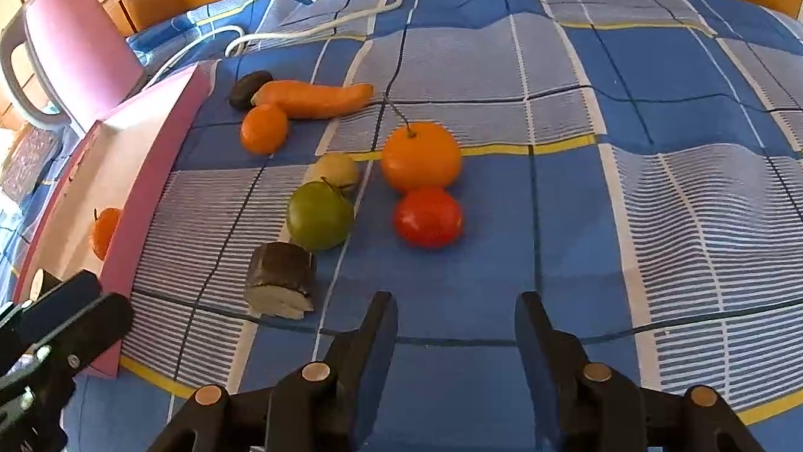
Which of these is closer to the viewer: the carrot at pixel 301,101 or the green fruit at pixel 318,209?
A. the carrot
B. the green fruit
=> B
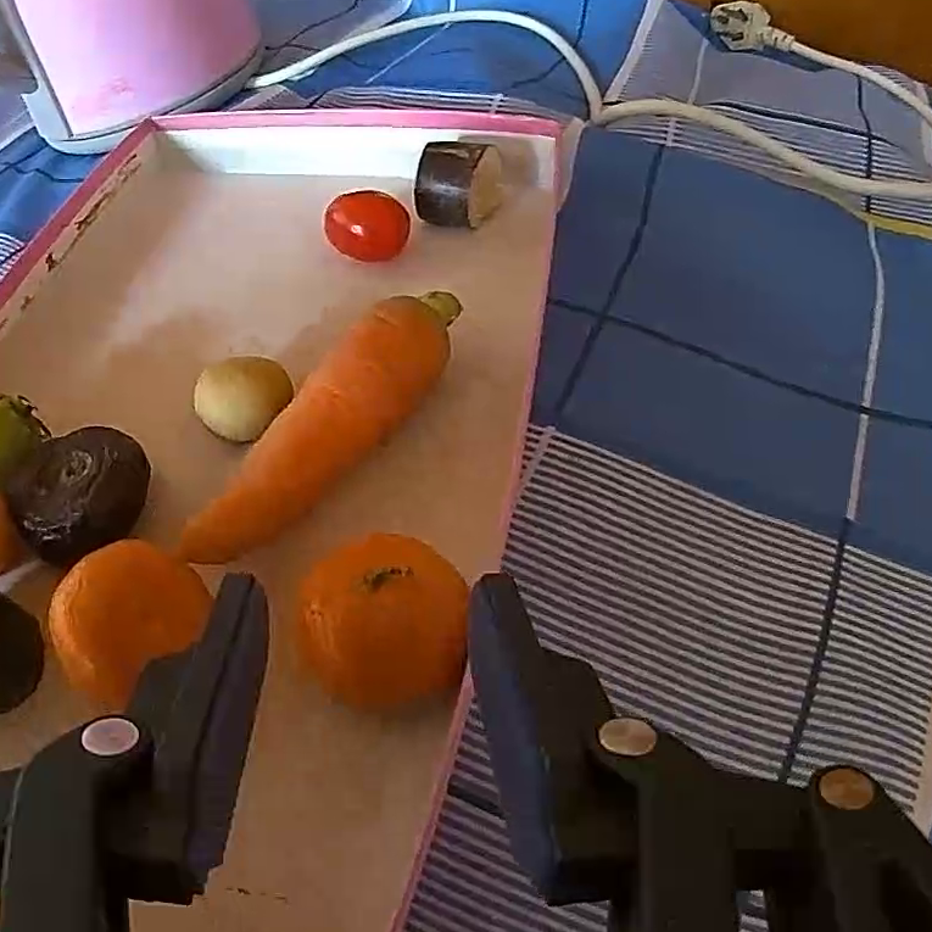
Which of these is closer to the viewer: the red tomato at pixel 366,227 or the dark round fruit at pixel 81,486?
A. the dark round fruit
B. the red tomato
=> A
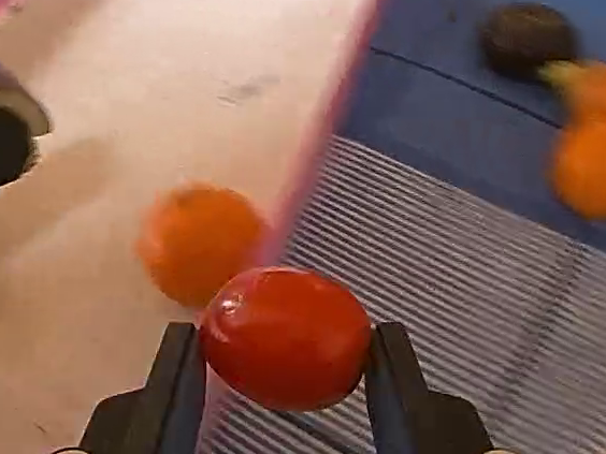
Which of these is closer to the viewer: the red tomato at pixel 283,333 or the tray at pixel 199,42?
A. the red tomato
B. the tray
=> A
